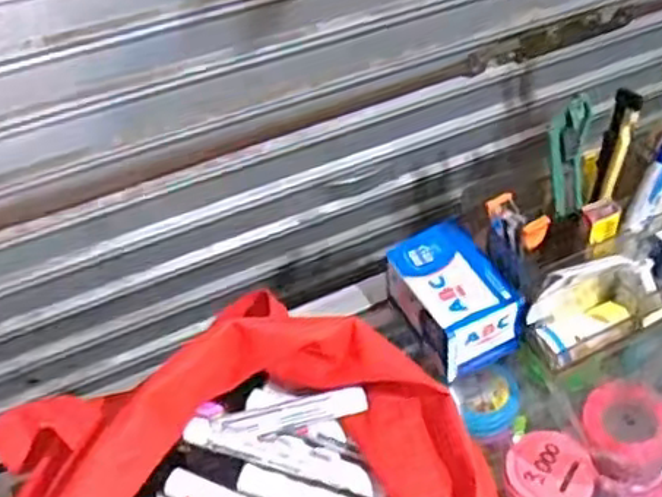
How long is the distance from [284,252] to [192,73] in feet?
0.96

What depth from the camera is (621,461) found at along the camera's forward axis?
2.188 feet

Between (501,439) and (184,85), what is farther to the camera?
(184,85)

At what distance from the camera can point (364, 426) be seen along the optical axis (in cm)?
46.9

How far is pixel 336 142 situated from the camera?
100.9 centimetres

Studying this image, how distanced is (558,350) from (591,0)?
614 mm

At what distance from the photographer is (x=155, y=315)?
1.07m

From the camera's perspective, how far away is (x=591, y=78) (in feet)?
3.56

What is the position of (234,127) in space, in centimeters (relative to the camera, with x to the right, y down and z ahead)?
(-10.1, -12.8, 92.4)

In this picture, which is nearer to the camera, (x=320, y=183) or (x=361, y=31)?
(x=361, y=31)

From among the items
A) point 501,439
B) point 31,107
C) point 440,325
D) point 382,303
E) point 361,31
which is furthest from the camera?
point 361,31

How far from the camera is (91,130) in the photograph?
868 millimetres

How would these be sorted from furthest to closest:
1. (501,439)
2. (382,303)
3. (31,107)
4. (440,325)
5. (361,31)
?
(361,31)
(31,107)
(501,439)
(382,303)
(440,325)

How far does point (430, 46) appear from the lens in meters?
0.99

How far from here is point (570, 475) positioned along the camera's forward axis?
0.64m

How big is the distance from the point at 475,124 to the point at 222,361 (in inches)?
27.96

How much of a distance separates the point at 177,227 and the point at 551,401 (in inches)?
18.94

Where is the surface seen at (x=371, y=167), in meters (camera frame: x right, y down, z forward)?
(0.052, -0.100, 1.057)

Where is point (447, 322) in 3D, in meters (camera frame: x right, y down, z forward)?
(0.077, 0.048, 0.554)

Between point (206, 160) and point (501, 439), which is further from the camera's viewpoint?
point (206, 160)

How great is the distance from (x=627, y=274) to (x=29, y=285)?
2.166 ft

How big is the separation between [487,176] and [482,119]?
84 mm

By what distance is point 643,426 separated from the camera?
2.177 feet
